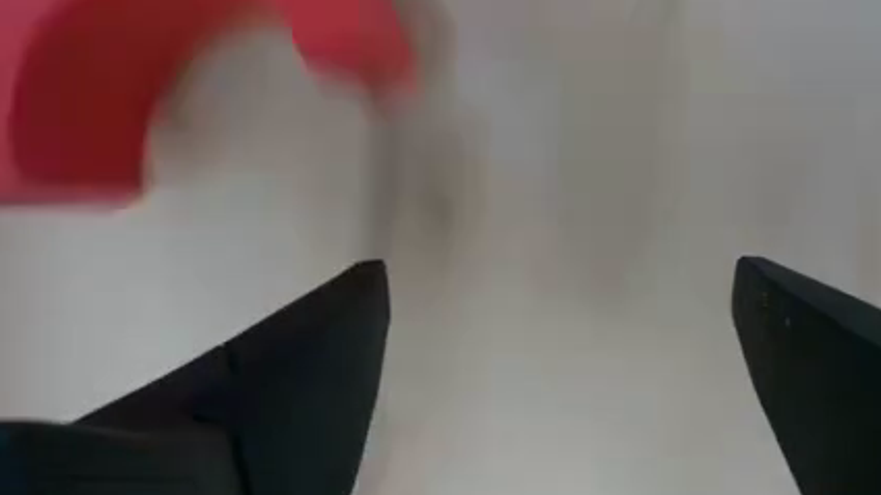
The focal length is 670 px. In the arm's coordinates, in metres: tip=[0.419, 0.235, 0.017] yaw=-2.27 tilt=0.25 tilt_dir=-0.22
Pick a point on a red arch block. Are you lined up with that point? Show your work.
Red arch block: pixel (65, 42)
Spot straight below the gripper: (562, 265)
Error right in the picture ≈ -0.080 m
Error up in the picture ≈ 0.041 m
Picture right, in the arm's axes = (cos(yaw), sin(yaw)) = (cos(-2.27), sin(-2.27)) = (-0.644, -0.765)
Picture up, in the arm's axes = (-sin(yaw), cos(yaw)) = (0.765, -0.644)
Move = error right × picture right + error up × picture up = -0.080 × (-0.644, -0.765) + 0.041 × (0.765, -0.644) = (0.083, 0.035) m
Goal = tip + move = (0.419, 0.235) + (0.083, 0.035) = (0.502, 0.270) m
Length of the move = √(0.083² + 0.035²) = 0.090 m
Lined up (within 0.02 m)? 0.090 ≥ 0.02, so no
